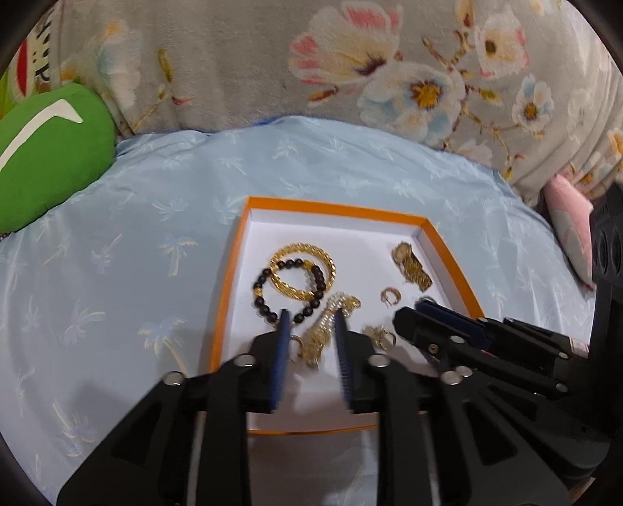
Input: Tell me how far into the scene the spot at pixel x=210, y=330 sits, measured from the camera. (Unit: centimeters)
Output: The spot at pixel x=210, y=330 is at a depth of 15.5 cm.
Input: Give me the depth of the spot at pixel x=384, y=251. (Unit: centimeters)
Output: The range from the camera to the spot at pixel x=384, y=251 is 24.9 cm.
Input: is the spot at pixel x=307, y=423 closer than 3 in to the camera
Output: no
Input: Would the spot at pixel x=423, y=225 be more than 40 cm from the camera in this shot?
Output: no
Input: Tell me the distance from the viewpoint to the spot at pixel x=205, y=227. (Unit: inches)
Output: In this image, the depth of the spot at pixel x=205, y=227 is roughly 9.2 in.
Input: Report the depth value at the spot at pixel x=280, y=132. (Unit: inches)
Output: The spot at pixel x=280, y=132 sits 14.6 in from the camera.
